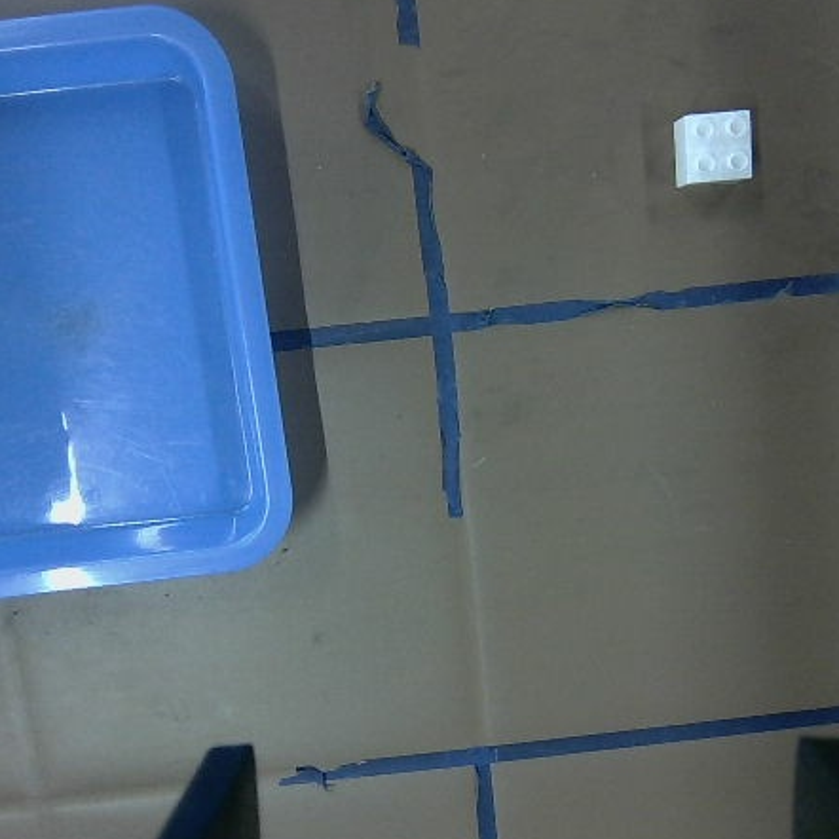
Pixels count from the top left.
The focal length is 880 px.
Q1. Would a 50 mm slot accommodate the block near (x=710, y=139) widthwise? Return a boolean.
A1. True

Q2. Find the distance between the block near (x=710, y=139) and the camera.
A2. Approx. 419 mm

